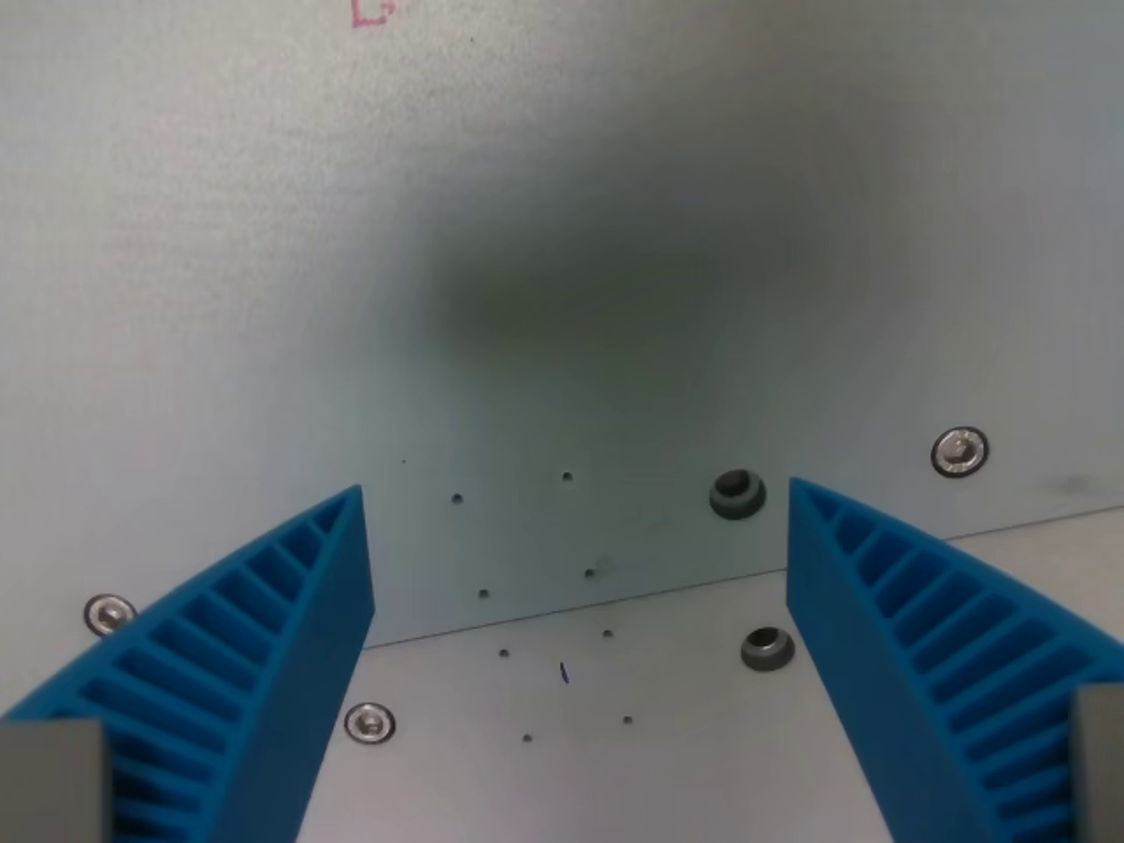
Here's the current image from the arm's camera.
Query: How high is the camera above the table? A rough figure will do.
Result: approx. 308 millimetres
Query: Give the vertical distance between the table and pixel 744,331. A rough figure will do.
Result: approx. 0 millimetres
